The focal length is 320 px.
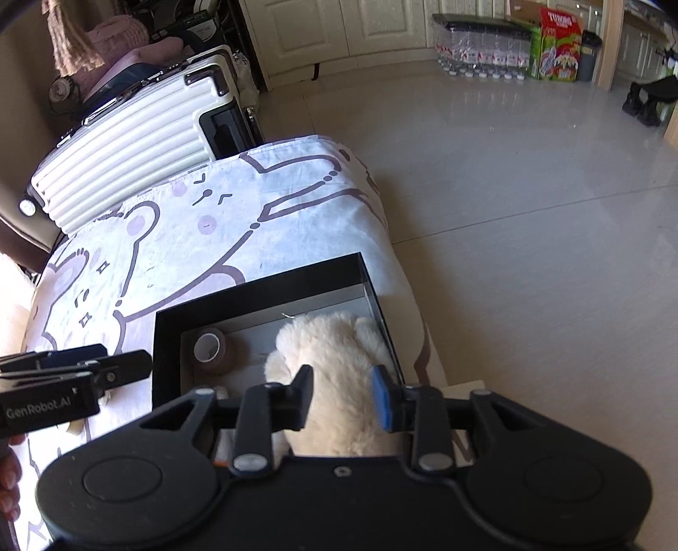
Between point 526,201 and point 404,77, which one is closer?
point 526,201

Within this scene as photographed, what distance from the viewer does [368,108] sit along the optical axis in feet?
2.88

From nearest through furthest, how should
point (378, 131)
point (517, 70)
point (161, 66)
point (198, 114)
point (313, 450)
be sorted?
point (313, 450) < point (198, 114) < point (161, 66) < point (378, 131) < point (517, 70)

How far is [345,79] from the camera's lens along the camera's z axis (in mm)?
1051

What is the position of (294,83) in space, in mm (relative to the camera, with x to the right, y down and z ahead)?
(-218, -891, 1114)

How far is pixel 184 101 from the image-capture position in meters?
0.39

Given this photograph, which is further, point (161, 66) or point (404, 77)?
point (404, 77)

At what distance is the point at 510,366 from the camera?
1.381 feet

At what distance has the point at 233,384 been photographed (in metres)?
0.28

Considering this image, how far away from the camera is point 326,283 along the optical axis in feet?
0.93

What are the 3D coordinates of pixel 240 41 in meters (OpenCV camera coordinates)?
(-0.414, -0.991, 0.894)

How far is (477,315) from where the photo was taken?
0.47 m

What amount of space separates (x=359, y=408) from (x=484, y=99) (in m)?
1.09

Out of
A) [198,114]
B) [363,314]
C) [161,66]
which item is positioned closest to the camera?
[363,314]

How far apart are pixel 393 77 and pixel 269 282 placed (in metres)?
1.14

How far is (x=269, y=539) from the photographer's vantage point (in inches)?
1.45

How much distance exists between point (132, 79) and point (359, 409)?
0.80 m

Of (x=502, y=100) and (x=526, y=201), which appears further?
(x=502, y=100)

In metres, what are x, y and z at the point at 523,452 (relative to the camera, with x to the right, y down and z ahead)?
(0.038, 0.034, 0.053)

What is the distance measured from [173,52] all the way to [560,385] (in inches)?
49.95

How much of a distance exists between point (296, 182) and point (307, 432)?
1.144 feet

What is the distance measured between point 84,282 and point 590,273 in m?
0.93

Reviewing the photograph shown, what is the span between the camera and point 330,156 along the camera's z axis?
456mm
